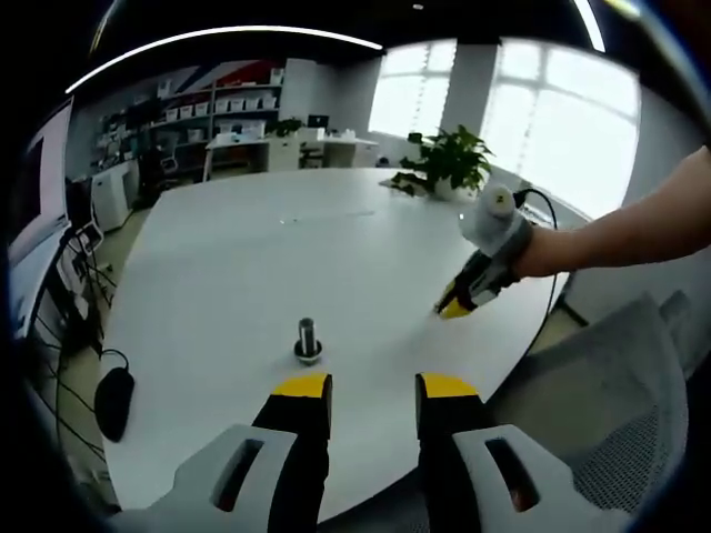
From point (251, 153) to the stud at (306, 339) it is 4506 millimetres.
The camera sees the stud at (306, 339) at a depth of 258 millimetres.
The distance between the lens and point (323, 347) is 308 millimetres.
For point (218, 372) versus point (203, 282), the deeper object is point (203, 282).
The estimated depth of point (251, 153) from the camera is 3559 millimetres.
